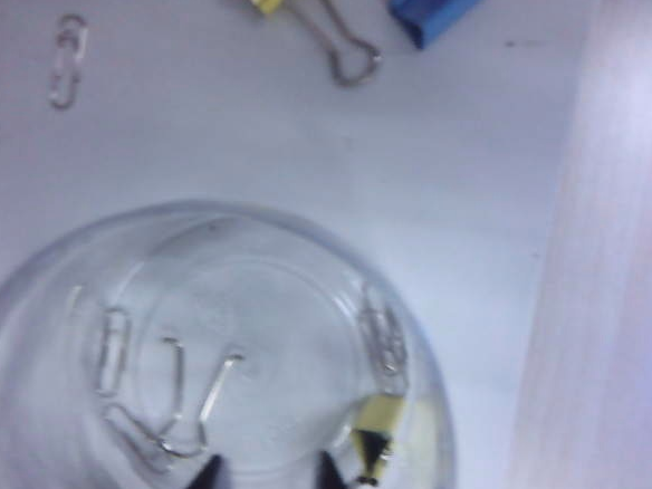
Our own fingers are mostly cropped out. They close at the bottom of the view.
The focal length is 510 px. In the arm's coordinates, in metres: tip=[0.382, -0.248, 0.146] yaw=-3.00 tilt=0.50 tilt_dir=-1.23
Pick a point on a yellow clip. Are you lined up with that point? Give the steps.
Yellow clip: at (379, 416)
Spot straight below the gripper: (314, 382)
Offset right in the picture: about 0.021 m
Offset up in the picture: about -0.005 m
Picture right, in the arm's axes = (cos(yaw), sin(yaw)) = (cos(-3.00), sin(-3.00)) = (-0.990, -0.141)
Picture up, in the arm's axes = (-sin(yaw), cos(yaw)) = (0.141, -0.990)
Move = offset right * picture right + offset up * picture up = 0.021 * (-0.990, -0.141) + (-0.005) * (0.141, -0.990) = (-0.021, 0.002) m
New position = tip + move = (0.382, -0.248) + (-0.021, 0.002) = (0.361, -0.246) m
Length of the move = sqrt((-0.021)^2 + 0.002^2) = 0.021 m
Lined up (within 0.02 m)? 0.021 >= 0.02, so no
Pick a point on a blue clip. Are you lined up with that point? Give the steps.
Blue clip: at (427, 17)
Spot straight below the gripper: (314, 382)
Offset right in the picture: about 0.031 m
Offset up in the picture: about 0.108 m
Picture right, in the arm's axes = (cos(yaw), sin(yaw)) = (cos(-3.00), sin(-3.00)) = (-0.990, -0.141)
Picture up, in the arm's axes = (-sin(yaw), cos(yaw)) = (0.141, -0.990)
Move = offset right * picture right + offset up * picture up = 0.031 * (-0.990, -0.141) + 0.108 * (0.141, -0.990) = (-0.015, -0.111) m
New position = tip + move = (0.382, -0.248) + (-0.015, -0.111) = (0.367, -0.359) m
Length of the move = sqrt((-0.015)^2 + (-0.111)^2) = 0.112 m
Lined up (within 0.02 m)? 0.112 >= 0.02, so no
